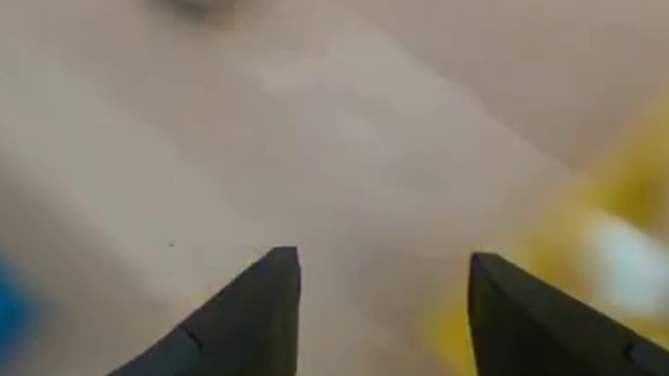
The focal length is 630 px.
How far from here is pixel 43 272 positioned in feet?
0.867

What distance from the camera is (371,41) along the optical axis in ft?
0.861

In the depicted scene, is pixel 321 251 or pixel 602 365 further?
pixel 321 251

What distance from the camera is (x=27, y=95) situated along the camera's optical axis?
275 mm

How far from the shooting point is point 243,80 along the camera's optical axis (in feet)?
0.872

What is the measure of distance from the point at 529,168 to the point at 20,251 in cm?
21.5

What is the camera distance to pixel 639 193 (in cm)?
23.3

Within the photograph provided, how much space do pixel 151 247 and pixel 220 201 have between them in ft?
0.114

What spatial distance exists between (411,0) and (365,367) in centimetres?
15.1

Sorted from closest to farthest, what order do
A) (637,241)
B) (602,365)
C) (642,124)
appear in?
(602,365)
(637,241)
(642,124)

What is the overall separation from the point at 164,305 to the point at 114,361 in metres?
0.030

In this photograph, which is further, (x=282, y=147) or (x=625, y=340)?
(x=282, y=147)

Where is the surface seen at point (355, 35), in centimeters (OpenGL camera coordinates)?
(0.9, 6.4, -26.3)

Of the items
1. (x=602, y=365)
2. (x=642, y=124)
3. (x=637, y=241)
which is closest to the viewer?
(x=602, y=365)

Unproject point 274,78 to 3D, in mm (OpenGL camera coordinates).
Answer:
(-25, 47, -265)

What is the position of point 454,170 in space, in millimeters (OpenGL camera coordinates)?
(48, 7, -253)

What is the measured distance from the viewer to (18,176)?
271 mm

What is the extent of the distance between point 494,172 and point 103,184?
163 millimetres

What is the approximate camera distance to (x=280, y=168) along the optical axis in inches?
10.23

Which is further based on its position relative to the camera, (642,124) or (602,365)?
(642,124)

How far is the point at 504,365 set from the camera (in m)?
0.089

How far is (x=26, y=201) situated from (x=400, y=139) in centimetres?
16.2

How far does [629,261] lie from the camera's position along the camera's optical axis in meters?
0.201
